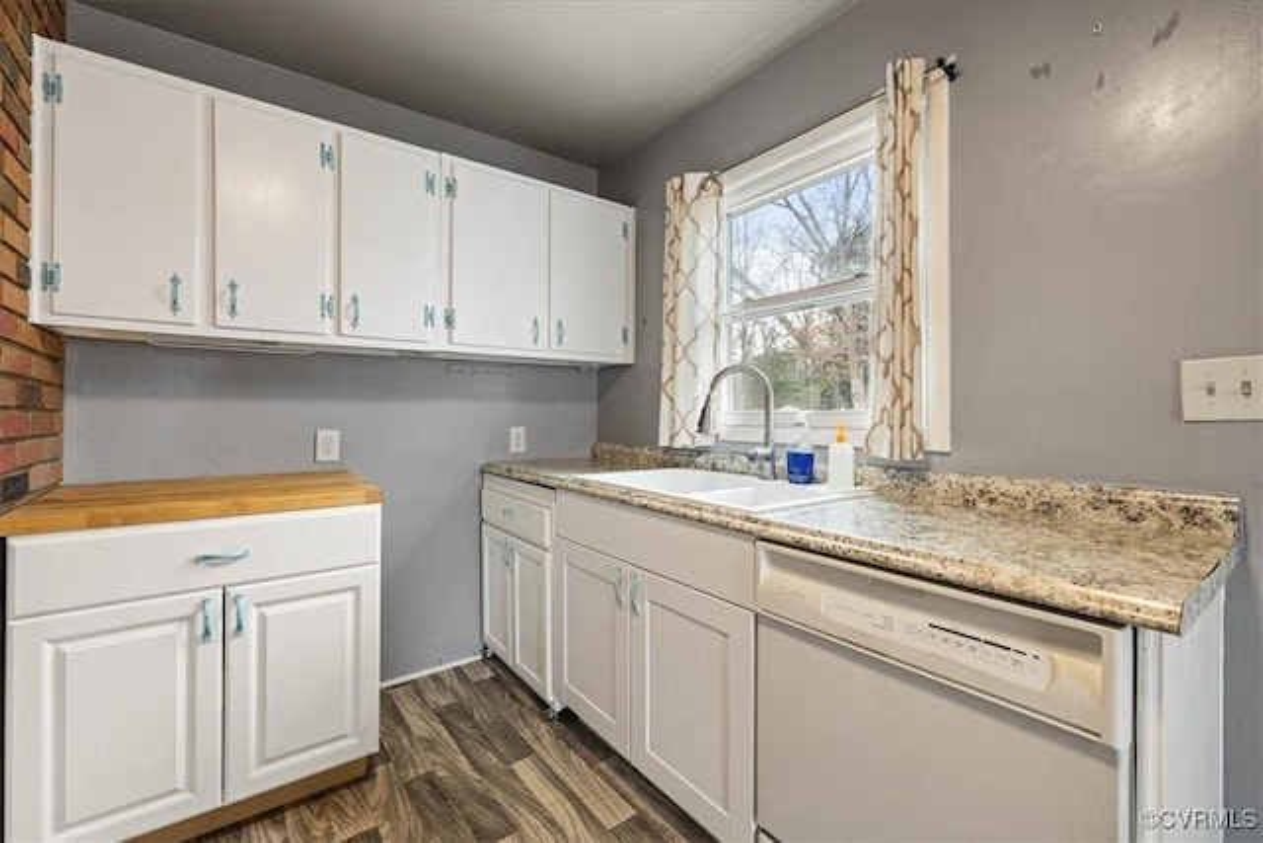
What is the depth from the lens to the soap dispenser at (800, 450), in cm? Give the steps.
Edges: (800, 411), (800, 484)
Physical size across the line of sight ≈ 23.0 cm
Size in pixels = 484 − 411 = 73 px
Focal length ≈ 560 px
Distance from the camera = focal length × physical size ÷ size in pixels = 560 × 23.0 ÷ 73 = 176.4 cm
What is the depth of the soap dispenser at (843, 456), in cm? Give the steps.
Edges: (841, 421), (841, 490)
Physical size across the line of sight ≈ 19.3 cm
Size in pixels = 490 − 421 = 69 px
Distance from the camera = focal length × physical size ÷ size in pixels = 560 × 19.3 ÷ 69 = 156.6 cm
